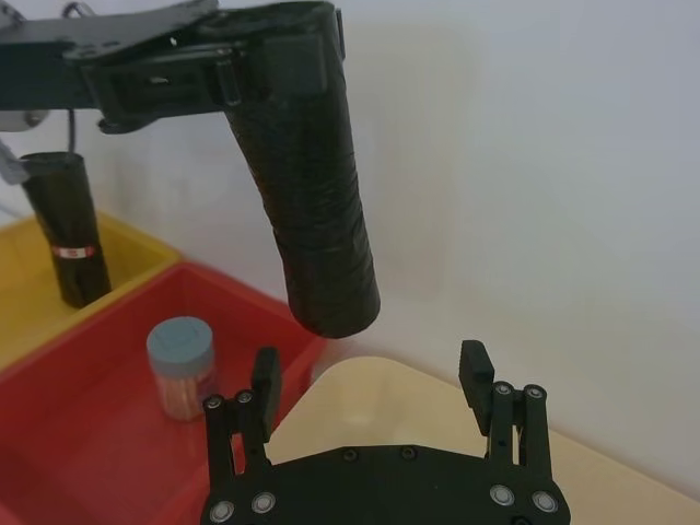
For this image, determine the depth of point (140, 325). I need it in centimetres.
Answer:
Depth: 39.5 cm.
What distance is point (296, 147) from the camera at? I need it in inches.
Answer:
About 6.1 in from the camera.
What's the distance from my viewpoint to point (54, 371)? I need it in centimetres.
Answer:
Around 32.7 cm.
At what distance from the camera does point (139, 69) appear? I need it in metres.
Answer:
Close to 0.134 m.
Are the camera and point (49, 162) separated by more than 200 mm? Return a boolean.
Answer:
true
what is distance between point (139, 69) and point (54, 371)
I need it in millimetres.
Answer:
My estimate is 291 mm.
